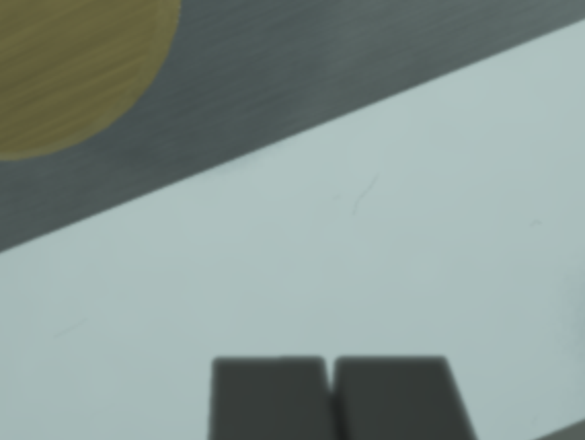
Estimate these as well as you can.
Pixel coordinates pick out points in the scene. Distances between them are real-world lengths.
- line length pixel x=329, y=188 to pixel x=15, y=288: 10.8 centimeters
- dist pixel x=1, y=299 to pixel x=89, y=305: 2.9 centimeters
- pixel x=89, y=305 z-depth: 37.3 centimeters
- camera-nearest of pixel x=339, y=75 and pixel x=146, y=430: pixel x=339, y=75
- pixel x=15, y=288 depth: 36.7 centimeters
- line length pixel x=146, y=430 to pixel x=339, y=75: 15.6 centimeters
